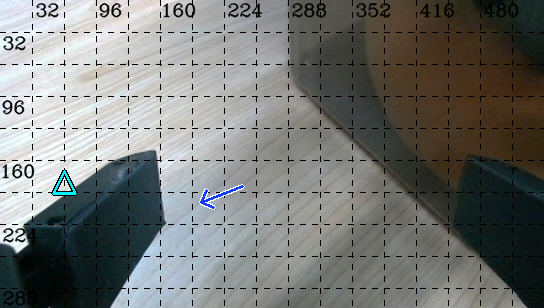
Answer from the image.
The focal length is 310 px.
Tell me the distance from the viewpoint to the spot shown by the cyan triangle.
Depth: 146 millimetres.
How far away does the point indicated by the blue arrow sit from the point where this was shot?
144 millimetres or so.
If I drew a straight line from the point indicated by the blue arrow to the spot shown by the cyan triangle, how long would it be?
It comes to 66 millimetres.
